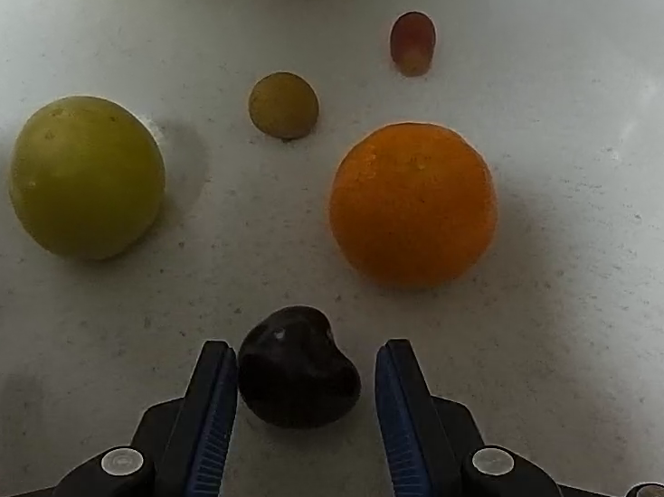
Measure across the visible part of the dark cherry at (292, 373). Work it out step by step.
Actual size ≈ 2.9 cm
Edge pixels: (262, 320), (323, 426)
Apparent size = √((323 - 262)² + (426 - 320)²) = 122 px
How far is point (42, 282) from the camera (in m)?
0.164
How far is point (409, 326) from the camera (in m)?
0.149
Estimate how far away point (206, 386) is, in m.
0.101
